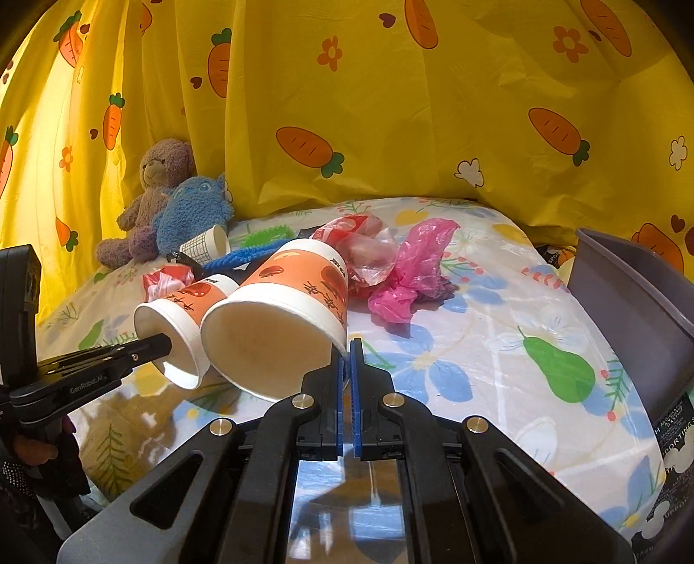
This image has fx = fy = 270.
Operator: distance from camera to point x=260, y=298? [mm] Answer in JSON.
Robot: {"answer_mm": 103}
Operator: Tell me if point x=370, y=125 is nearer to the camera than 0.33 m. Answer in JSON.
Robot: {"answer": false}
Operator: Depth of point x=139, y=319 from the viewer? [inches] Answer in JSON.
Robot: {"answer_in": 6.0}
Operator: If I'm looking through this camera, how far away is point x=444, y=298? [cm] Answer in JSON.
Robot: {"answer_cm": 27.0}
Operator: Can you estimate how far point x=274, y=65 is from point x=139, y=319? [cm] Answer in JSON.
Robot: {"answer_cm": 55.8}
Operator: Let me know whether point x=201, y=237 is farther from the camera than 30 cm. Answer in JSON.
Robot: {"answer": true}
